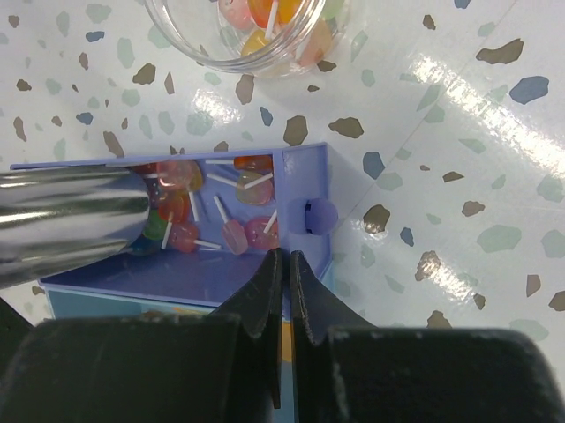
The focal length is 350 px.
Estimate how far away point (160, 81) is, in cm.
22.7
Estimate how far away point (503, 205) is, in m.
0.183
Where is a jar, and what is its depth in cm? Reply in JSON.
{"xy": [216, 33], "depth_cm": 20.6}
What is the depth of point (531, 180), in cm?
17.5
